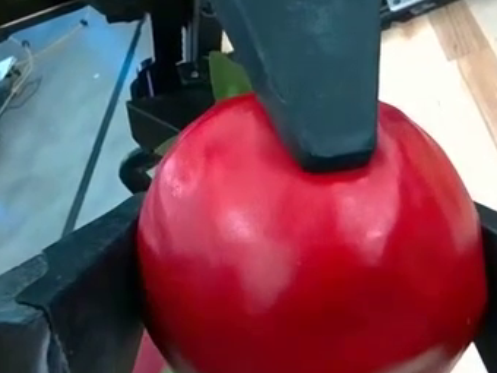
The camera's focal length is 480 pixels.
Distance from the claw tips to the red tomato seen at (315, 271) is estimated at 1.7 inches.
